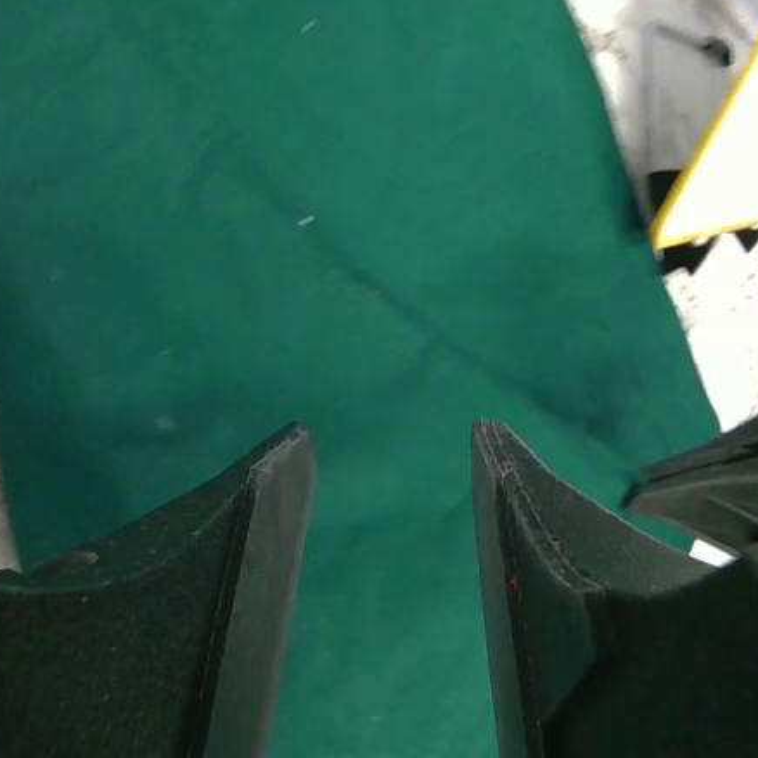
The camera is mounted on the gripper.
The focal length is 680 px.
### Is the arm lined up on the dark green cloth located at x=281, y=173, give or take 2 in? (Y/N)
Y

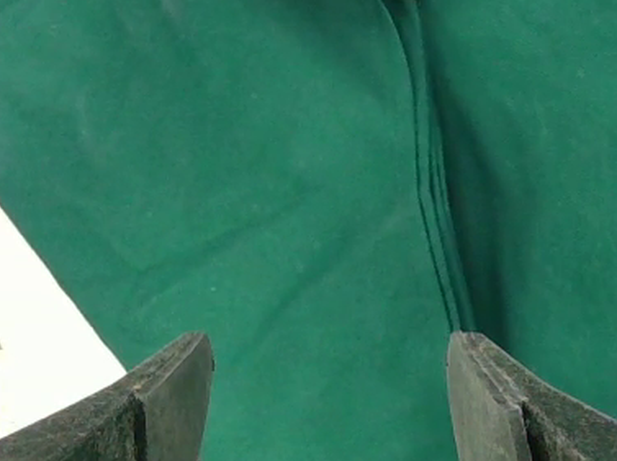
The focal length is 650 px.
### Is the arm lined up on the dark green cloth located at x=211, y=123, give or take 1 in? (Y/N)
N

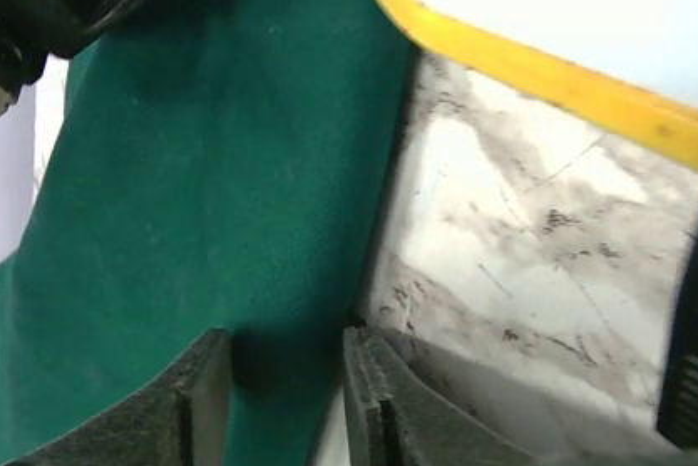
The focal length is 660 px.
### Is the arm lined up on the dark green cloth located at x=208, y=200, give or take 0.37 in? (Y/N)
N

